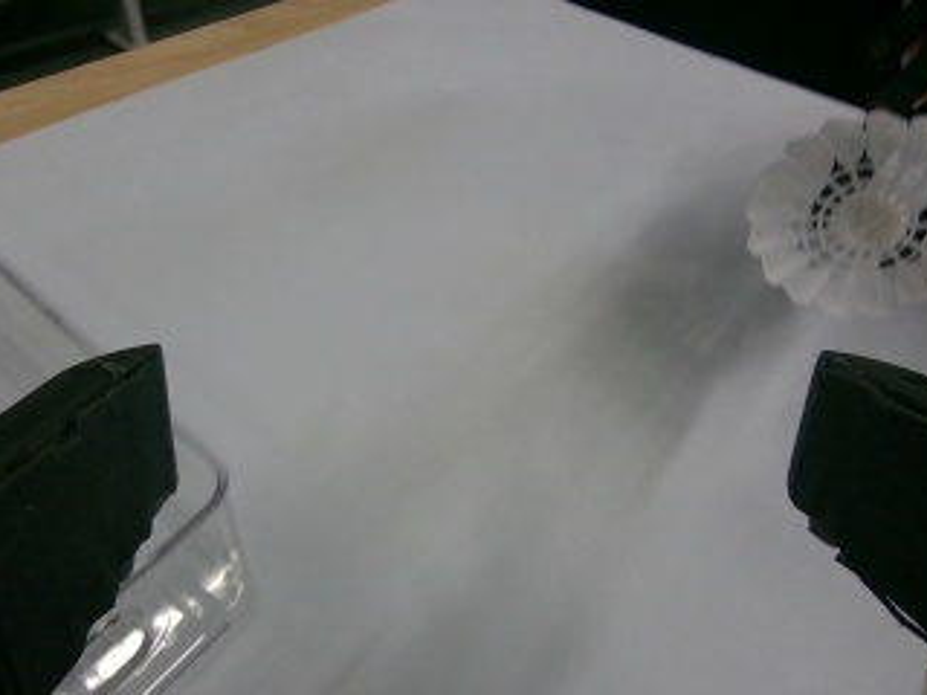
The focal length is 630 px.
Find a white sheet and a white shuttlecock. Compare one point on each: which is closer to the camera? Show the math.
White sheet: at (407, 224), depth ≈ 34.8 cm
White shuttlecock: at (867, 209), depth ≈ 20.7 cm
Depths: 20.7 < 34.8
Closer to the camera: white shuttlecock
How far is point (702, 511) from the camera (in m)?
0.25
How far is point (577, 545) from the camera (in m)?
0.23
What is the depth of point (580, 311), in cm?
31.4
